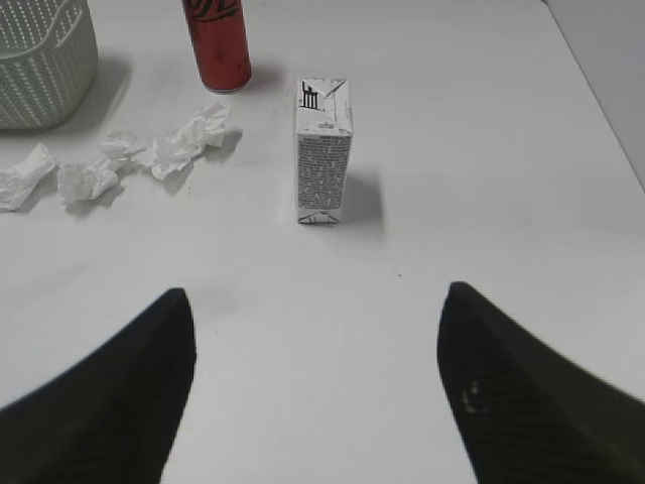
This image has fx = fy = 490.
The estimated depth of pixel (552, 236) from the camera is forty-two centimetres.
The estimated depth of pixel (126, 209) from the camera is forty-four centimetres.
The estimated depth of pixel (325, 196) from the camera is thirty-nine centimetres.
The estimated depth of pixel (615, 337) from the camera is thirty-six centimetres.
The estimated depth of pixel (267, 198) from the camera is forty-four centimetres.
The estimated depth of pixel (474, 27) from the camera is sixty centimetres.
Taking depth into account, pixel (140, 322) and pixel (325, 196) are thirty centimetres apart.
